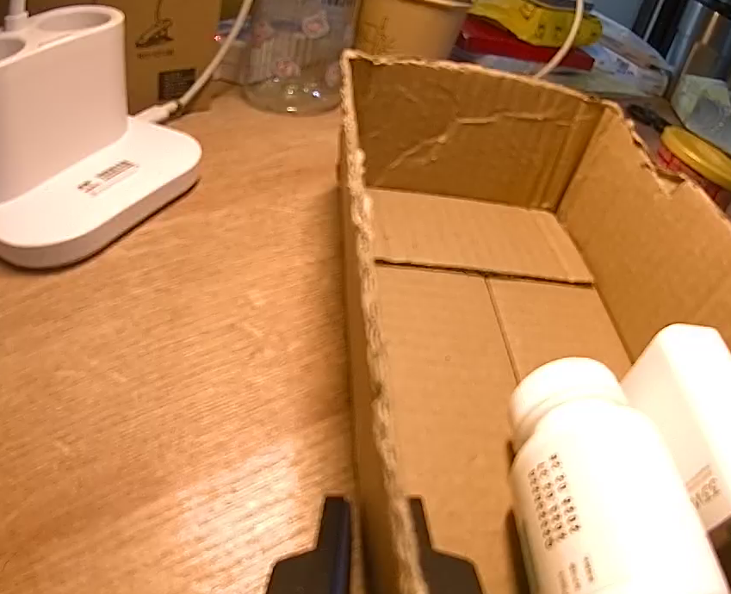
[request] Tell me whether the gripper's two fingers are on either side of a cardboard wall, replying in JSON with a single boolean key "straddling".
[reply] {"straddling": true}
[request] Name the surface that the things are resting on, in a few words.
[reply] A light brown wooden tabletop
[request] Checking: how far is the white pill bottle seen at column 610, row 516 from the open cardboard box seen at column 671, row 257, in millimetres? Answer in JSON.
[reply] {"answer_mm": 121}
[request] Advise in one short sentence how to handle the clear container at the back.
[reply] Grip it gently around its sides and keep it upright, since it may be breakable.
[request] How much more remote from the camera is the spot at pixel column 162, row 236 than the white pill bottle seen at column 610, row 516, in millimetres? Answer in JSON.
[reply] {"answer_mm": 103}
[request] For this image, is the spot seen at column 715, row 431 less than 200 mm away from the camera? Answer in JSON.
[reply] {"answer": true}
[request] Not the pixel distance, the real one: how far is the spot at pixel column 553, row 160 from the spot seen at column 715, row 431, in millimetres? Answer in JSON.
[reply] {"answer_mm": 160}
